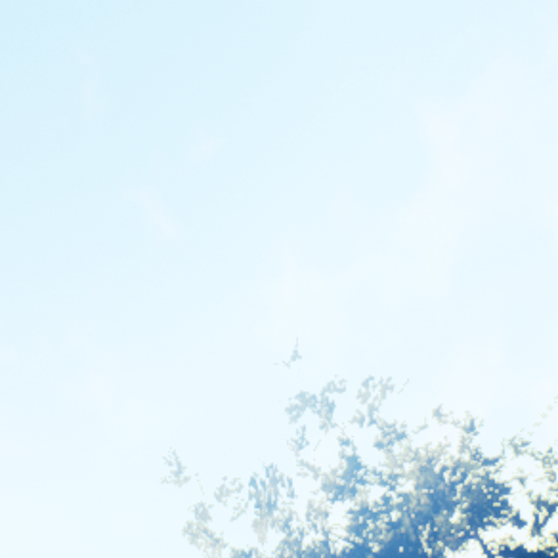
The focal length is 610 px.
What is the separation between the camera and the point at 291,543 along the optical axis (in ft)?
66.8

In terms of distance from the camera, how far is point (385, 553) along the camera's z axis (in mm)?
23412

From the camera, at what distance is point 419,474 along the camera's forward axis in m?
22.0

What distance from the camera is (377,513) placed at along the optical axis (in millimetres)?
21664
